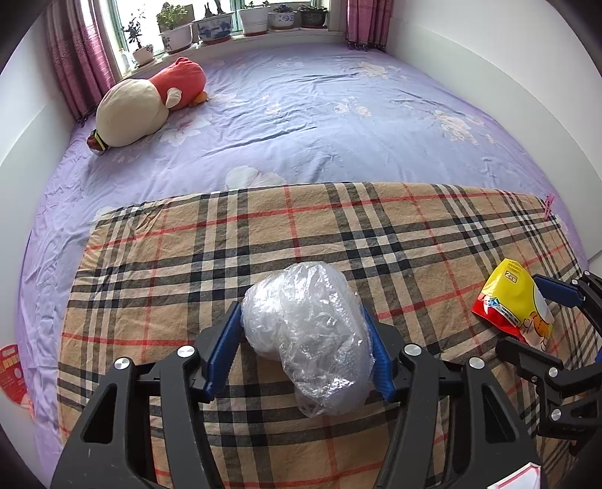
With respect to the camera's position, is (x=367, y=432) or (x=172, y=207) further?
(x=172, y=207)

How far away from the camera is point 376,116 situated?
68.1cm

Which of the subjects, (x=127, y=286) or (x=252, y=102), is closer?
(x=127, y=286)

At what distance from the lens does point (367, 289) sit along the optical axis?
0.428 ft

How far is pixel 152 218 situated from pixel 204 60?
1.422 meters

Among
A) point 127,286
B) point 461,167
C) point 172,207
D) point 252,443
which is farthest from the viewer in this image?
point 461,167

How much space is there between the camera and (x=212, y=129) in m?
0.635

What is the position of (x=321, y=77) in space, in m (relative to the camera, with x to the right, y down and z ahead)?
(0.101, -0.783, 0.851)

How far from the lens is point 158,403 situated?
0.091 metres

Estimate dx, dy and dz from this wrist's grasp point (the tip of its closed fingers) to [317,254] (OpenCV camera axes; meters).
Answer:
(0.011, -0.031, 0.014)

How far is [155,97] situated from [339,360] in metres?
0.925

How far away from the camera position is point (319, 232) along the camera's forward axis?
15.4 cm

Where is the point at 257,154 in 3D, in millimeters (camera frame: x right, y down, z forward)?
(-107, -237, 551)

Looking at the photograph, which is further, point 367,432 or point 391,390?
point 367,432

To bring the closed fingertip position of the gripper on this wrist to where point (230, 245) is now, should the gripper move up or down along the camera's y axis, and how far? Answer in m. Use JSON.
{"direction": "up", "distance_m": 0.036}

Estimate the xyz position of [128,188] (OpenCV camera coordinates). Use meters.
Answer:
(-0.483, -0.167, 0.507)

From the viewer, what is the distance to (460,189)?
0.182 metres

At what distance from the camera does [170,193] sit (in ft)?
1.601

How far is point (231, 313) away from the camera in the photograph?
0.102 m

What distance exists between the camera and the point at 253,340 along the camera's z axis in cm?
9.7

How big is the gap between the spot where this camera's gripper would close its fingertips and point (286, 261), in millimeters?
29

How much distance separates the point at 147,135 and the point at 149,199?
39.2 centimetres

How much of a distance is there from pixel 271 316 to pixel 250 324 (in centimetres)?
1.2

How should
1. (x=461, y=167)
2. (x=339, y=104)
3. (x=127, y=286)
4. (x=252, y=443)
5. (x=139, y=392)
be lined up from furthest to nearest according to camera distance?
1. (x=339, y=104)
2. (x=461, y=167)
3. (x=127, y=286)
4. (x=252, y=443)
5. (x=139, y=392)

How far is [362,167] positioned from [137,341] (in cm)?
55.2

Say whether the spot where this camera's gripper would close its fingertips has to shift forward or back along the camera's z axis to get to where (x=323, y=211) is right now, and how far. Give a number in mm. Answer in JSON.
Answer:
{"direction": "forward", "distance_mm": 34}

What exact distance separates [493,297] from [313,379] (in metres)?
0.130
